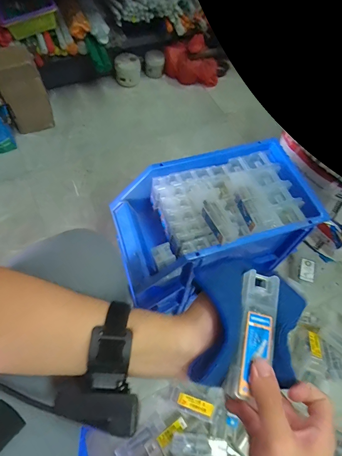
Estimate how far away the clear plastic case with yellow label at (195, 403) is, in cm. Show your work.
Edges: (168, 389), (215, 408)
Real size ≈ 11.6 cm
Size in the image = √((215 − 168)² + (408 − 389)²) = 51 px
Focal length ≈ 290 px
Depth = focal length × real size ÷ size in the image = 290 × 11.6 ÷ 51 = 66.0 cm
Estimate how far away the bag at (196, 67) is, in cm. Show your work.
Edges: (164, 62), (217, 62)
Real size ≈ 21.2 cm
Size in the image = 217 − 164 = 53 px
Depth = focal length × real size ÷ size in the image = 290 × 21.2 ÷ 53 = 116.0 cm
